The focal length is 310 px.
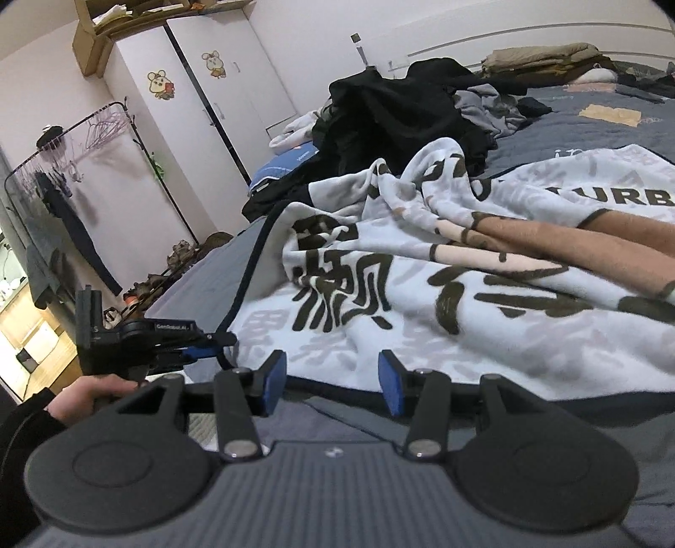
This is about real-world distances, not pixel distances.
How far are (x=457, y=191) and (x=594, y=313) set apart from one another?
9.96 inches

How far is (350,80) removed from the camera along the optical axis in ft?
1.75

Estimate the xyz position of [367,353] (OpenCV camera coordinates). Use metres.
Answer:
(0.031, 0.065, 0.269)

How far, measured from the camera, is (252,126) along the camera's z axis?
208.1 cm

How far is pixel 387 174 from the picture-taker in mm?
431

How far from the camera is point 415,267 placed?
31.5cm

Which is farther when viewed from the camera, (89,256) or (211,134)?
(211,134)

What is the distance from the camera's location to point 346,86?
0.54 metres

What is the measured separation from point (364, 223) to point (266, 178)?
0.77m

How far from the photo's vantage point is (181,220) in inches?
84.23

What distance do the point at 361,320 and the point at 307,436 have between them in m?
0.12

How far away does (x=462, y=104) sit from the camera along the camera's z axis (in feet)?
2.06

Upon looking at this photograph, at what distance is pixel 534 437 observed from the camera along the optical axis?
5.2cm

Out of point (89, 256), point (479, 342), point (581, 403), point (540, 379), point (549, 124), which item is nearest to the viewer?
point (581, 403)

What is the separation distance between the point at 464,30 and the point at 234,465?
6.600 ft

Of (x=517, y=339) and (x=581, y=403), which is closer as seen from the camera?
(x=581, y=403)

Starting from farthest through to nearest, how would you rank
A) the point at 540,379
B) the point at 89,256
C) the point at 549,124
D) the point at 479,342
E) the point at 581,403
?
the point at 89,256 > the point at 549,124 > the point at 479,342 > the point at 540,379 > the point at 581,403

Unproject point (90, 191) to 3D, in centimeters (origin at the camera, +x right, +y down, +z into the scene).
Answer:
(-171.7, -62.7, 164.8)

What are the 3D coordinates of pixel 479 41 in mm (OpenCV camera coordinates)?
(819, -1332, 1208)

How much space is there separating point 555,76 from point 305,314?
1.49 meters

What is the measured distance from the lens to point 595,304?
7.29 inches

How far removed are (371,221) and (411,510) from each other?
459 millimetres

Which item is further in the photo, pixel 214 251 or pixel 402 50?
pixel 402 50
